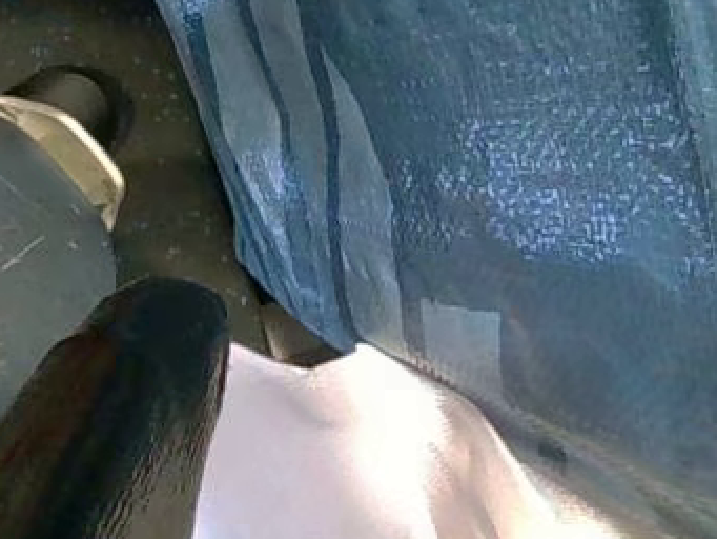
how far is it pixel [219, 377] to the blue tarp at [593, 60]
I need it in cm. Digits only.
10.8
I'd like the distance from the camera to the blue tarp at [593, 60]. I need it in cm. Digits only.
16.6
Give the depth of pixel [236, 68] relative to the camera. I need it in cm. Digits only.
34.3
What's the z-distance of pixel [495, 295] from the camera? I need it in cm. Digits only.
24.2
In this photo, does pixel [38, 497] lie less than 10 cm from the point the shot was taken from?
yes
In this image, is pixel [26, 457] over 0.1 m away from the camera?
no
